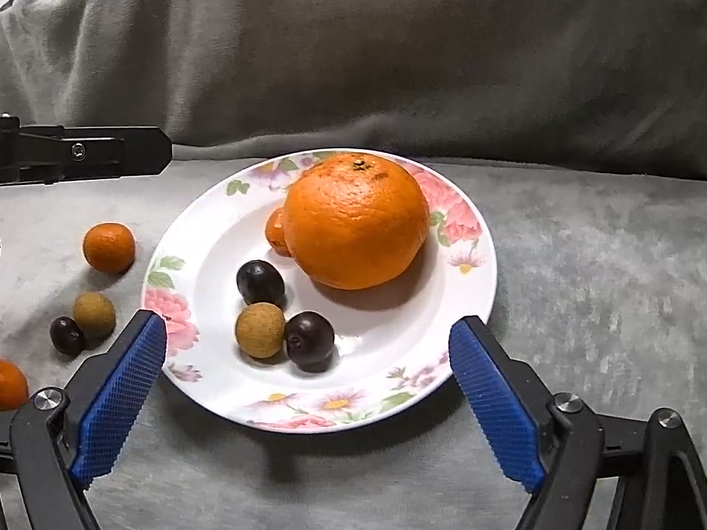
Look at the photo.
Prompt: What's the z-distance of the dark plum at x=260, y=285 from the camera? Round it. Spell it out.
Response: twenty centimetres

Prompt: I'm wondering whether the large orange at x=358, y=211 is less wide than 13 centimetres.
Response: yep

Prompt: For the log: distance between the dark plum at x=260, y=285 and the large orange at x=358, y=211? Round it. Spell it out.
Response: six centimetres

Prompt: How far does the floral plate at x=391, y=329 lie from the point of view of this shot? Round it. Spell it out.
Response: nineteen centimetres

